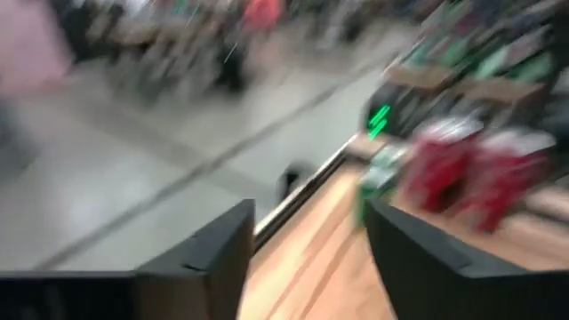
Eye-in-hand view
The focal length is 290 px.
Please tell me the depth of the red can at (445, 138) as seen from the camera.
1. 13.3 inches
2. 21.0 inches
1.
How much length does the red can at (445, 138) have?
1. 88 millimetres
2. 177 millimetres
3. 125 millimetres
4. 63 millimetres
3.
